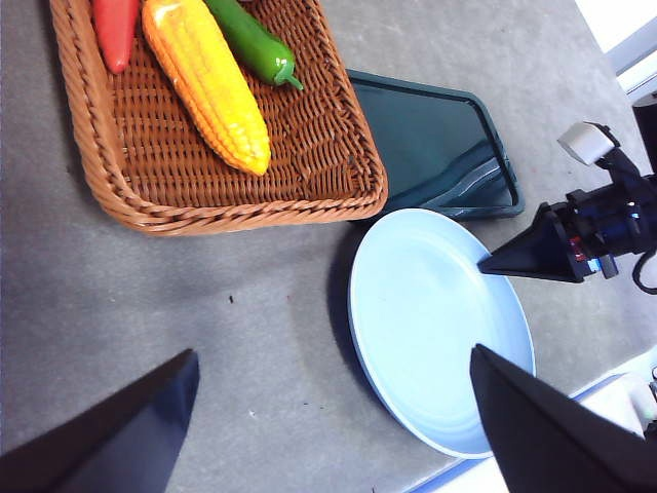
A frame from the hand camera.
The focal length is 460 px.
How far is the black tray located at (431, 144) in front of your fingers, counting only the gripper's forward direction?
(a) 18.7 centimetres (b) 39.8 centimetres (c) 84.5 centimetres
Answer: b
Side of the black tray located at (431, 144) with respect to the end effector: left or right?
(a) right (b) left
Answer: a
